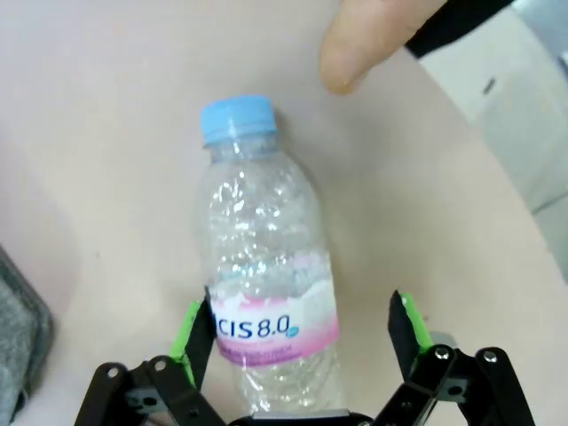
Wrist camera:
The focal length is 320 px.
distance camera to the surface at (540, 220) = 6.3 inches
depth to the surface at (430, 326) = 6.7 inches
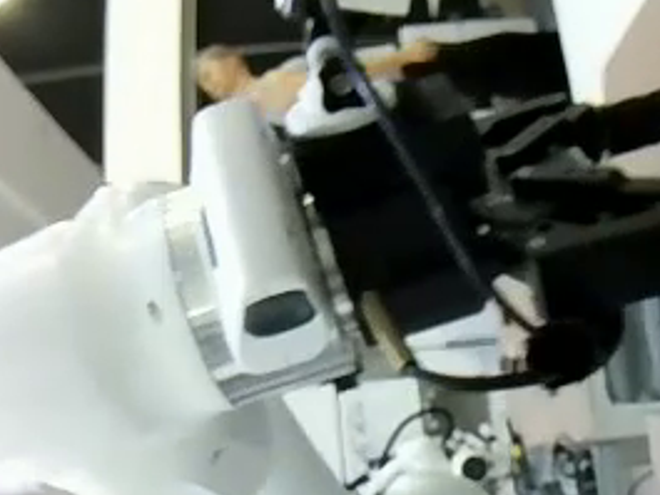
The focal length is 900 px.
distance camera to the surface at (576, 409) = 79.9 inches
depth to the surface at (93, 11) = 226.7 inches
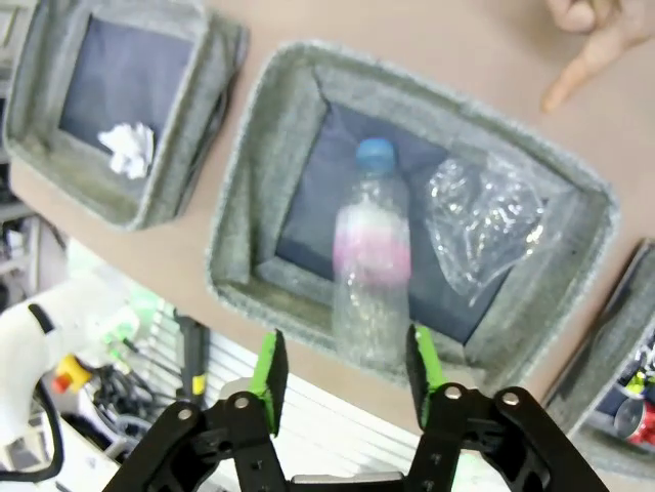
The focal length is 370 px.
distance camera to the surface at (504, 23) = 10.3 inches
depth to the surface at (286, 172) = 13.0 inches
